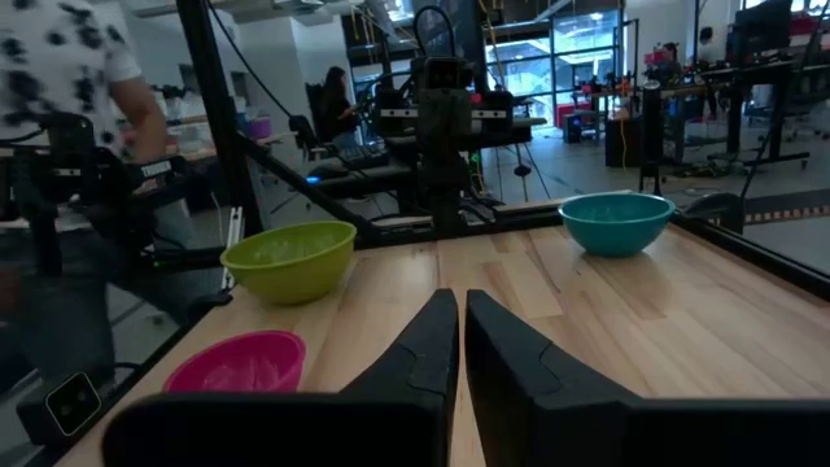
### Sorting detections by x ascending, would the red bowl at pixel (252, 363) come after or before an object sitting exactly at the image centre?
before

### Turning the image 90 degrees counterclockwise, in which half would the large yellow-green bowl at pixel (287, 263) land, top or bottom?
bottom

